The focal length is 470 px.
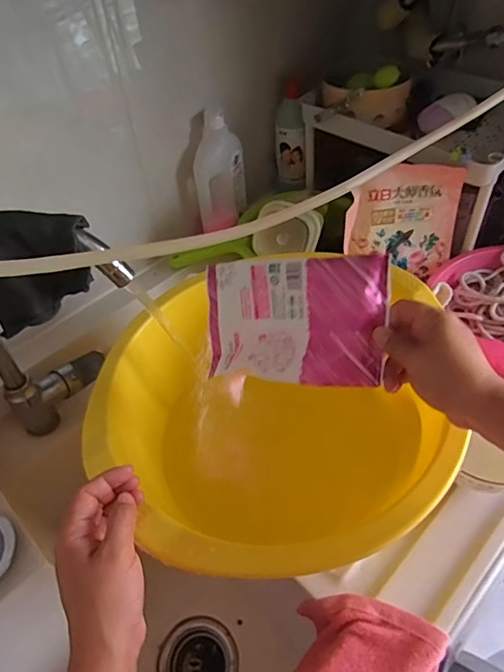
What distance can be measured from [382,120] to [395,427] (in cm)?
47.3

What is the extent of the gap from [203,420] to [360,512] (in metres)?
0.21

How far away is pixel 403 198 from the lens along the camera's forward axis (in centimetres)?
66.8

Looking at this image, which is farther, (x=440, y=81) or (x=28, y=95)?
(x=440, y=81)

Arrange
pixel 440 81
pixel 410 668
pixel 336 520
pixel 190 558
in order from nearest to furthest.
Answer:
pixel 190 558 → pixel 410 668 → pixel 336 520 → pixel 440 81

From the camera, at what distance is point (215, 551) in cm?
38.2

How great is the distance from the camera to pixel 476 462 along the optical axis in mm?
492

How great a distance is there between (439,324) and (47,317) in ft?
1.16

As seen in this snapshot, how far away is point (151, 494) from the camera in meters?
0.52

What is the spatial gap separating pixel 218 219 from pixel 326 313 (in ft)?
1.40

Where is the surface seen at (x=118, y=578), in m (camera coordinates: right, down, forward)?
(-0.090, 0.164, 0.318)

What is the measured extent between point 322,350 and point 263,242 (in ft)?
1.08

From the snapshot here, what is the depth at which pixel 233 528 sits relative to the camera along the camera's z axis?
541 millimetres

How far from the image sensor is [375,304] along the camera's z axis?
0.41 meters

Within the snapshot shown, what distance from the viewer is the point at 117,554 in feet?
1.07

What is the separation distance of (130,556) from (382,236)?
54.7 centimetres

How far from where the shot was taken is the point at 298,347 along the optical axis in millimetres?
439

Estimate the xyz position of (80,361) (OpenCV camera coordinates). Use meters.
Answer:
(-0.249, 0.037, 0.683)

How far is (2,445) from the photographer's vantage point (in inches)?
25.26

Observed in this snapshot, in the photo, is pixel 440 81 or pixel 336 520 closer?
pixel 336 520

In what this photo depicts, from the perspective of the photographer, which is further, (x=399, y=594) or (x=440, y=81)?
(x=399, y=594)

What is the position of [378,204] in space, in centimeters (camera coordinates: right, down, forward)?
(18.0, -18.7, 67.2)

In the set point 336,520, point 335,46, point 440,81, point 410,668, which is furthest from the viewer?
point 335,46
